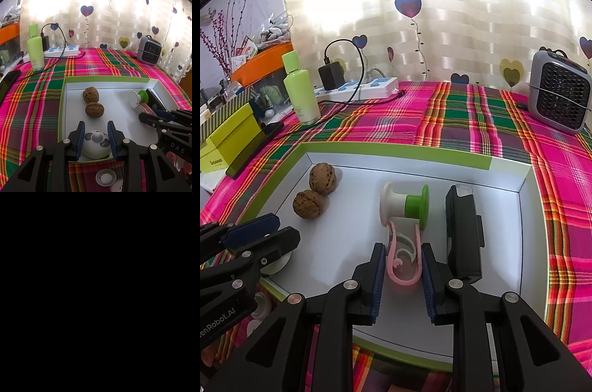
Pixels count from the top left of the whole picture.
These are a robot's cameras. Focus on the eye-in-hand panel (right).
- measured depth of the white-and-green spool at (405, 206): 12.4cm
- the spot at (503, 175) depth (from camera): 13.7cm
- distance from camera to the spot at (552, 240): 11.1cm
